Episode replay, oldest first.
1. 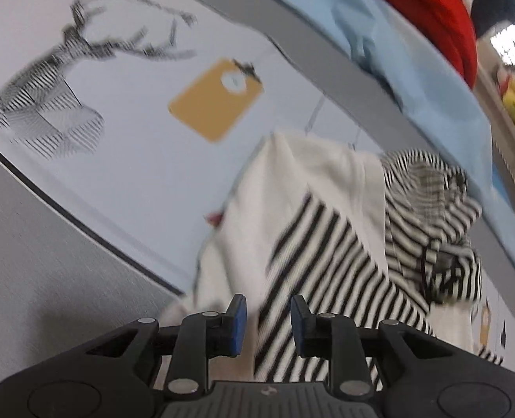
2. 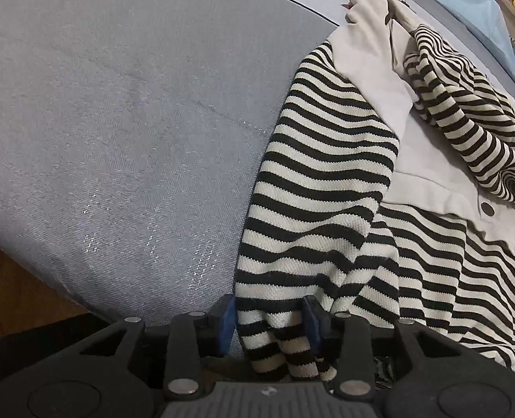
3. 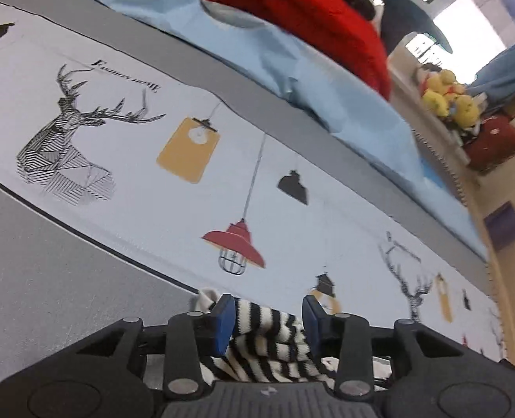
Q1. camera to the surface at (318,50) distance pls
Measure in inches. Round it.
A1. About 24 inches from the camera.

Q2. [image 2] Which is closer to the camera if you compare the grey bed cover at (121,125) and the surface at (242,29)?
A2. That's the grey bed cover at (121,125).

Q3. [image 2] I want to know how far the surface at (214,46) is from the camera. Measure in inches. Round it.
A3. I'd estimate 9 inches.

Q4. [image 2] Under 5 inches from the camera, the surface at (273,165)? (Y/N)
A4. N

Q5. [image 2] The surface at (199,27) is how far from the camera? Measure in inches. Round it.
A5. Estimated at 9 inches.

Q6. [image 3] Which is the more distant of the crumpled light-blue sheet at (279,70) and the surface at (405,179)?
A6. The surface at (405,179).

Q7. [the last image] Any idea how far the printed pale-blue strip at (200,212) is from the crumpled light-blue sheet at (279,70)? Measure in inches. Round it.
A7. Looks like 17 inches.

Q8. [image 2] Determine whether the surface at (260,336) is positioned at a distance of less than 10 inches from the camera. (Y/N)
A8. Y

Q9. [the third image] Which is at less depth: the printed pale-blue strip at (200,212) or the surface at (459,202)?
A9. The printed pale-blue strip at (200,212) is in front.

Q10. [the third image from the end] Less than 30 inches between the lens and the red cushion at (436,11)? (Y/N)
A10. Y

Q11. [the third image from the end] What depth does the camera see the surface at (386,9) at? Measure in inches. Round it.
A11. The depth is 18 inches.

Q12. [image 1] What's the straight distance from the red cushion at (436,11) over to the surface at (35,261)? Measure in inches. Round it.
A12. They're about 29 inches apart.

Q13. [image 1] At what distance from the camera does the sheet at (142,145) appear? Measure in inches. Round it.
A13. Somewhere near 10 inches.

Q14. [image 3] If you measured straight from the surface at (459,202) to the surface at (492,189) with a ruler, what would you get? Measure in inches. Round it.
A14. Roughly 18 inches.

